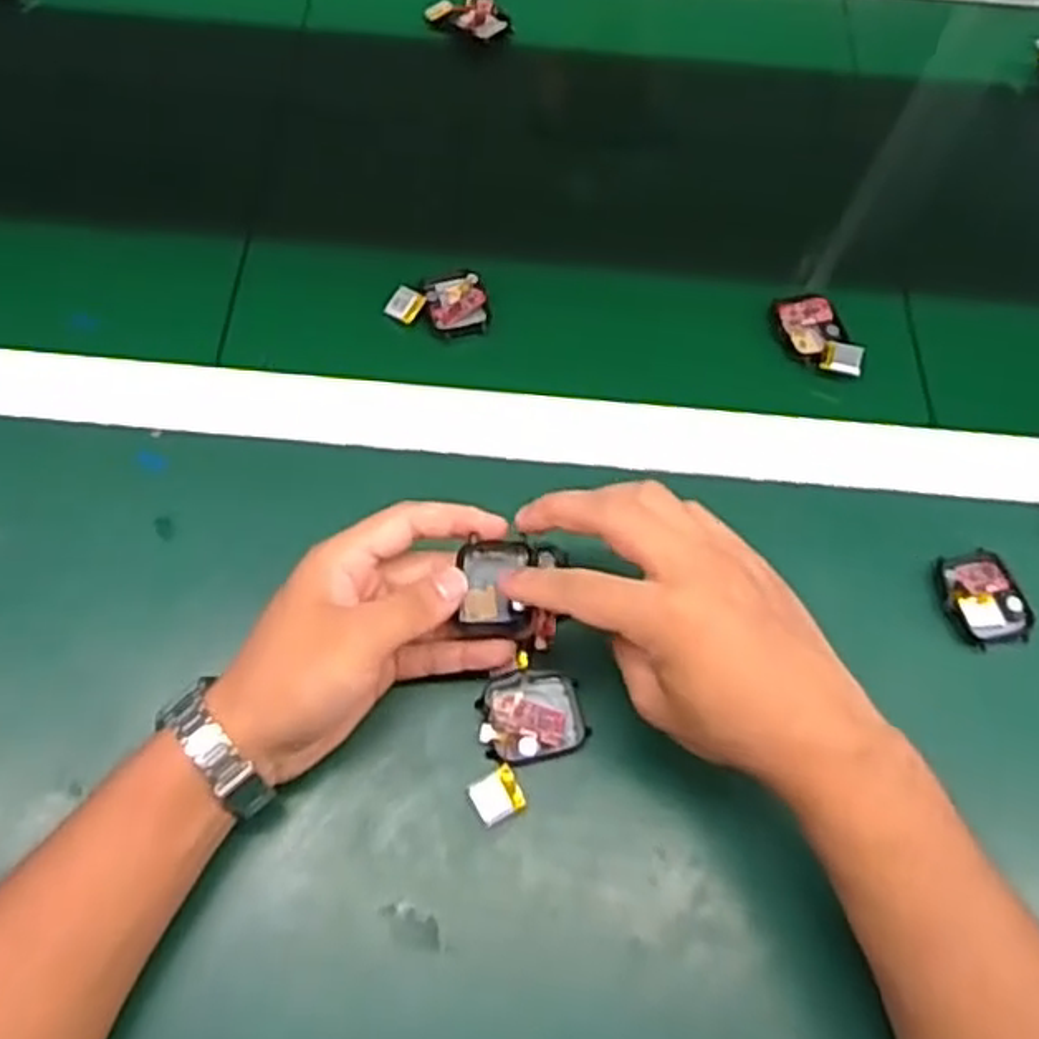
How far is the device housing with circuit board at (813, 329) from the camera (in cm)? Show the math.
Edges: (786, 298), (816, 364)
Physical size ≈ 4.4 cm
Size in pixels = √((816 − 786)² + (364 − 298)²) = 72 px
Focal length ≈ 970 px
Depth = focal length × physical size / size in pixels = 970 × 4.4 / 72 = 59.3 cm
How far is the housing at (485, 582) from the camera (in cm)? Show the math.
Edges: (495, 540), (495, 638)
Physical size ≈ 4.4 cm
Size in pixels = 638 − 540 = 98 px
Depth = focal length × physical size / size in pixels = 970 × 4.4 / 98 = 43.6 cm
